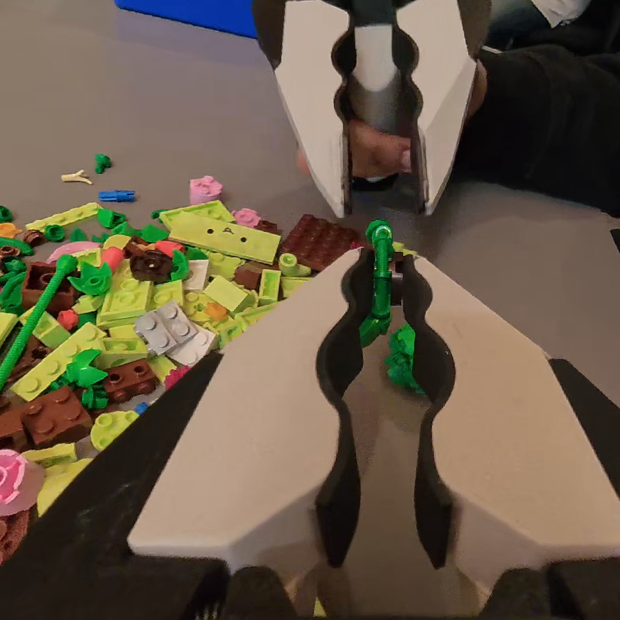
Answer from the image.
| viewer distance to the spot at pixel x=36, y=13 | 16 inches. |
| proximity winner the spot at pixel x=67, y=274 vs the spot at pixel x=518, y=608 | The spot at pixel x=518, y=608. |
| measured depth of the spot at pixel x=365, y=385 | 9 inches. |
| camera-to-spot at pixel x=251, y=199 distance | 12 inches. |
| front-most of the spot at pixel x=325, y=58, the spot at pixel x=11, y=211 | The spot at pixel x=325, y=58. |
